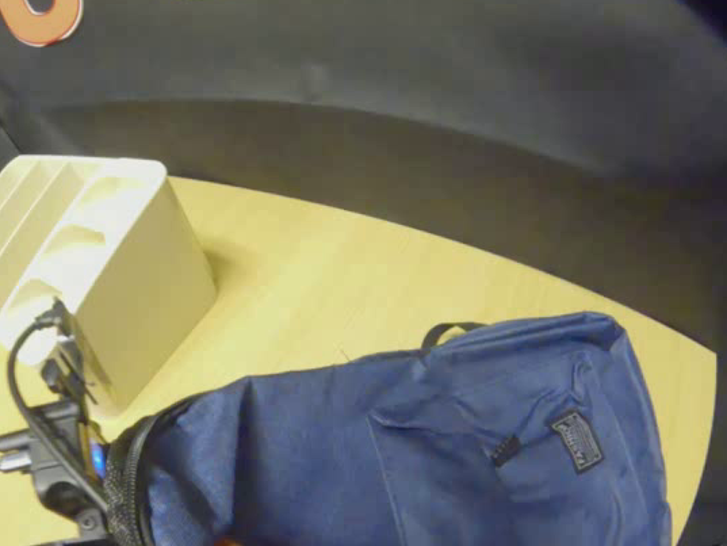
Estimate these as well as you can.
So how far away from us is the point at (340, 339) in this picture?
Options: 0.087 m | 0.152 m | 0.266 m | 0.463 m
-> 0.463 m
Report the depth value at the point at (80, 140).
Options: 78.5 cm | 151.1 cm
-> 78.5 cm
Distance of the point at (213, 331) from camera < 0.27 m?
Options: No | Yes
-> No
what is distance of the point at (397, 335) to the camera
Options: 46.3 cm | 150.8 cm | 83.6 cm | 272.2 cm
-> 46.3 cm
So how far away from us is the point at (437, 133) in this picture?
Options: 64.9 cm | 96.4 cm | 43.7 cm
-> 43.7 cm
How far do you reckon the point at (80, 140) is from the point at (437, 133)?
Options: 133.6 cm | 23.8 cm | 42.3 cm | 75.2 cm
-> 75.2 cm
